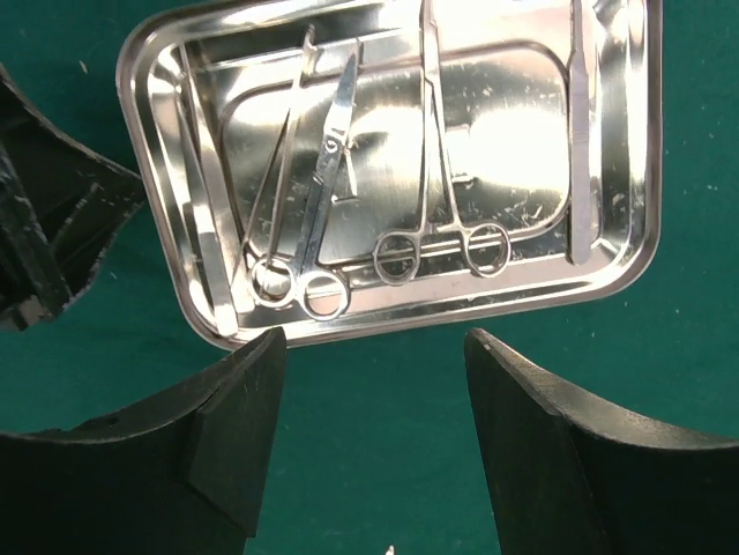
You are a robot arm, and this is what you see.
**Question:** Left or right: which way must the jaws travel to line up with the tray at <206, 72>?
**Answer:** left

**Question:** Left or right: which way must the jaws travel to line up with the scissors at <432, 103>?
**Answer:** right

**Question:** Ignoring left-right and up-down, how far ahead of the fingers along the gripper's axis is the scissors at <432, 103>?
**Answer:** 12.5cm

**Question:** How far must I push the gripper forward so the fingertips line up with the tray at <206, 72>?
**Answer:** 13.2cm

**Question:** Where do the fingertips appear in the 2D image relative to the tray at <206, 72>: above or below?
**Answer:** below

